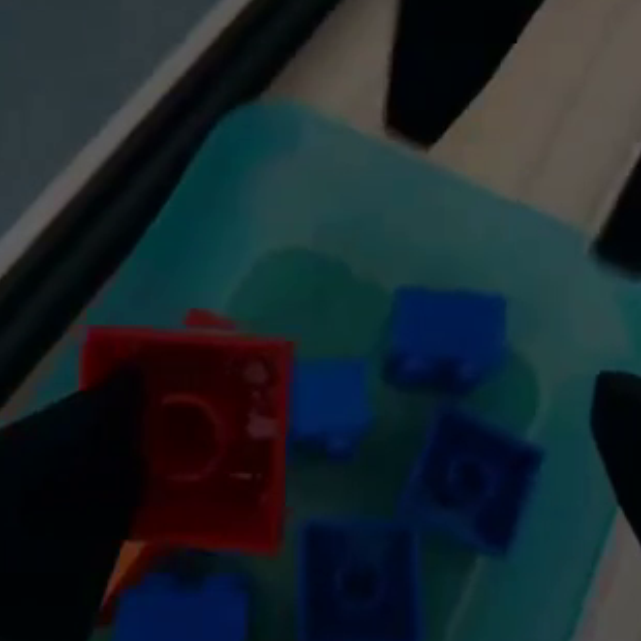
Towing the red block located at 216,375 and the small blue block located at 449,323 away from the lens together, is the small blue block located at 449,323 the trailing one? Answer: no
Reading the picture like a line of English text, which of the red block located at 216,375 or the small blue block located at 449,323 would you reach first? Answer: the red block
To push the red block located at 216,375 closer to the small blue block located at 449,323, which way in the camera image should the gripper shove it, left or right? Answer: right
